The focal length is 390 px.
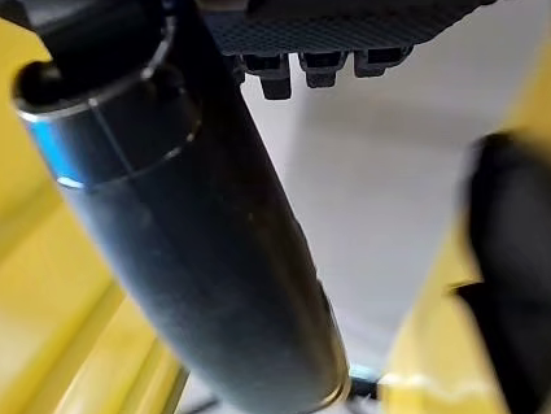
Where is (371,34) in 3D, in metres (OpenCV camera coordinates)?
(0.017, -0.030, 0.067)

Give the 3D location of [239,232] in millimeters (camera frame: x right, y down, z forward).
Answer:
(-6, 4, 62)

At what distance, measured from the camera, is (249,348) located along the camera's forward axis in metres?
0.076

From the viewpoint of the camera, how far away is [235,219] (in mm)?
60

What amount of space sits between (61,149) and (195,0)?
0.088ft

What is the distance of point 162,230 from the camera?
5.6 cm

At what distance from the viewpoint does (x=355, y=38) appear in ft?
0.225

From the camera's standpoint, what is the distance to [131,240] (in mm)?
57

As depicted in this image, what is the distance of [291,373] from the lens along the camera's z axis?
0.275 feet

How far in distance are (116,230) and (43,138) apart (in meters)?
0.015

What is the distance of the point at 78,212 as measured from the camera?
5.7 centimetres

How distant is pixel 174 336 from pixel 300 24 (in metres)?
0.058

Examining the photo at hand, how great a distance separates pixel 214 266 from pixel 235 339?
0.019 meters

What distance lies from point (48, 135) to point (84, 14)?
0.052 feet

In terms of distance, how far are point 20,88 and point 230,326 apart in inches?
1.93

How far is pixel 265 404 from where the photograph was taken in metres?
0.087

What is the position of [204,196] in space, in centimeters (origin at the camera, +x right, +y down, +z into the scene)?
(-1.0, -0.2, 5.6)

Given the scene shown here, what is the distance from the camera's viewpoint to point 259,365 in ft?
0.263
